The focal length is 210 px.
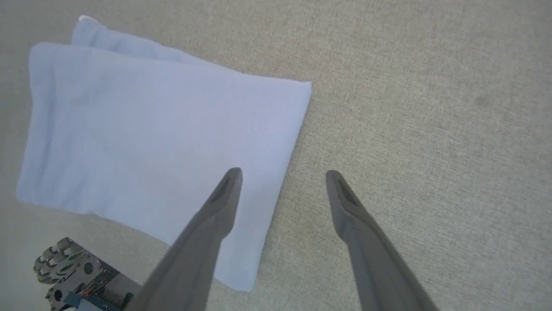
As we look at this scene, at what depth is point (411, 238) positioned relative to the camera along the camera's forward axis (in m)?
0.151

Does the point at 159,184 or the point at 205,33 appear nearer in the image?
the point at 159,184

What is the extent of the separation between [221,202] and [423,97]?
0.168m

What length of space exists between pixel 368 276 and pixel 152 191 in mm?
163

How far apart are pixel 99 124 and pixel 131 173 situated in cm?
4.9

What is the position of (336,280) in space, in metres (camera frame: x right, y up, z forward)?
(0.045, -0.093, 0.158)

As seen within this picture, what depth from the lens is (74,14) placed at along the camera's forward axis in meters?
0.239

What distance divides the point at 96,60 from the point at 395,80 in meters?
0.241

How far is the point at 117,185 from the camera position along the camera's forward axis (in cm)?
17.2

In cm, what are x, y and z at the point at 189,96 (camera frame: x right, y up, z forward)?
(-6.8, 4.6, 16.8)

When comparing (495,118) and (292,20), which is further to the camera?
(292,20)

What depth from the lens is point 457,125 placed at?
0.155 metres

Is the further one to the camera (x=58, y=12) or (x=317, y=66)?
(x=58, y=12)

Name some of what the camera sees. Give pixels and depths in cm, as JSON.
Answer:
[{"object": "garment", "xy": [150, 138], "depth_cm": 16.8}]

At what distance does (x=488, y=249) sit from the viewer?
0.467 ft

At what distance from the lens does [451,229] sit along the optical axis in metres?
0.147

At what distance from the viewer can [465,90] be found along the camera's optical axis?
158 mm

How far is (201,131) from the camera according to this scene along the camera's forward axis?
16.5 cm
